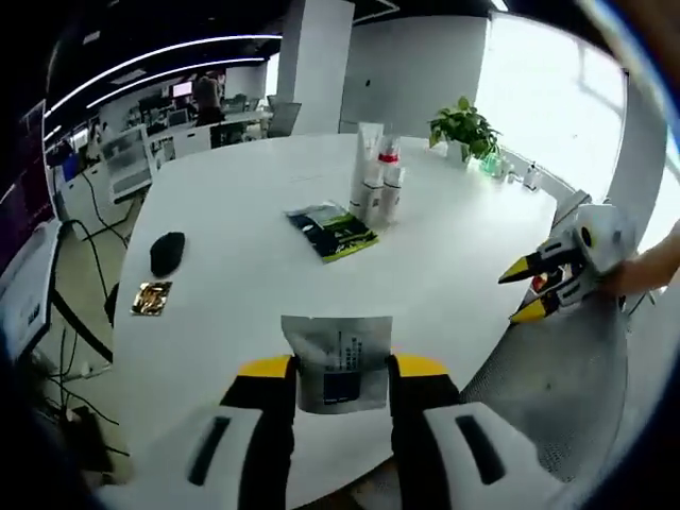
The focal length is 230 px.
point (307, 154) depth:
0.77 meters
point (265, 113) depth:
2.37 meters
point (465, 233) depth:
0.46 meters
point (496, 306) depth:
0.30 meters
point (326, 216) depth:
0.43 meters
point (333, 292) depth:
0.30 meters
